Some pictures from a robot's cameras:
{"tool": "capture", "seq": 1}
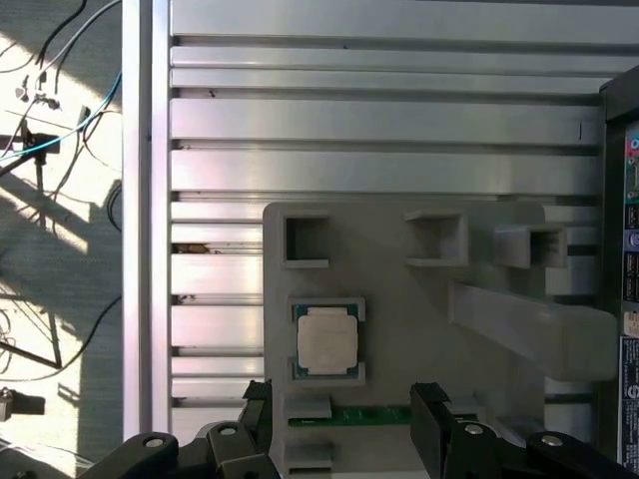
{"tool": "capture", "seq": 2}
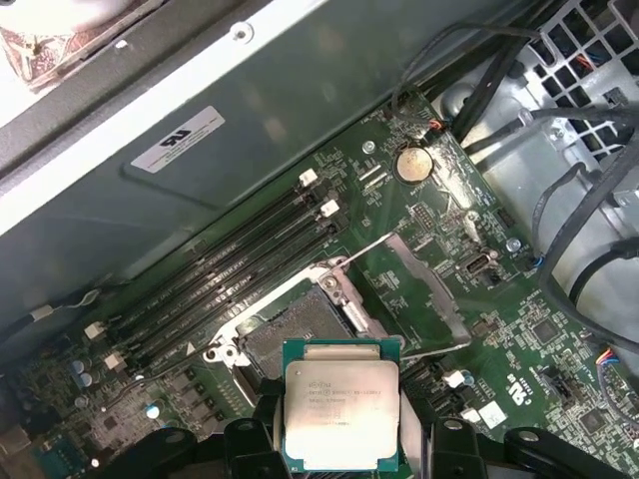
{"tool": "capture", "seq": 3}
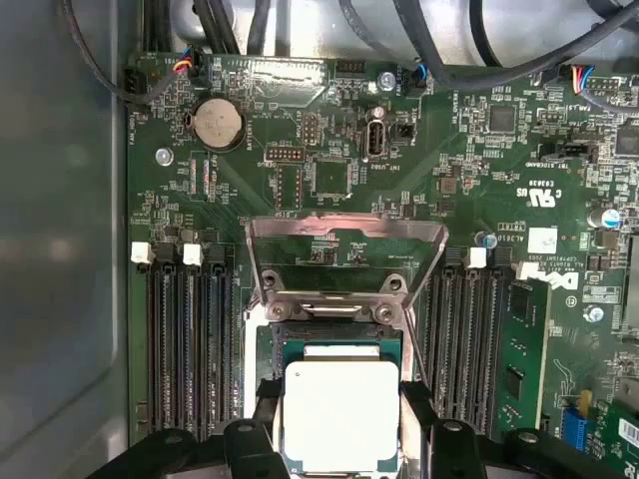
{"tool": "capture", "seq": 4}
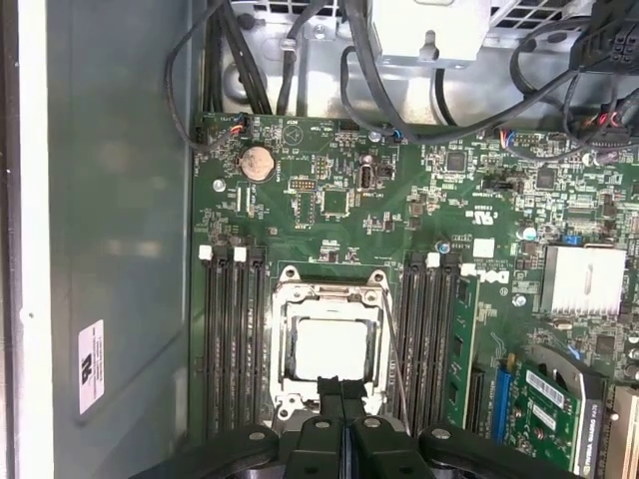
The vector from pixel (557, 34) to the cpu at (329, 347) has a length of 9.7 inches.
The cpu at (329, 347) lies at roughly 9.9 inches from the camera.
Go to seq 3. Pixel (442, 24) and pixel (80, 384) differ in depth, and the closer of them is pixel (80, 384).
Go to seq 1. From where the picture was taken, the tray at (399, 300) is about 11.8 inches away.
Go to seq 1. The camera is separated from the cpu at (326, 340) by 11.2 inches.
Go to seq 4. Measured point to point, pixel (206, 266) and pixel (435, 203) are 5.9 inches apart.
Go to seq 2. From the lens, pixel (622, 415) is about 8.7 inches away.
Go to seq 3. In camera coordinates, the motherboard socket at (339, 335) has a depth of 5.9 inches.
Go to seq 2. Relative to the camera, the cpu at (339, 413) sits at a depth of 5.6 inches.
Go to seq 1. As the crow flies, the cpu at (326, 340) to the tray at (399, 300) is 2.5 inches.
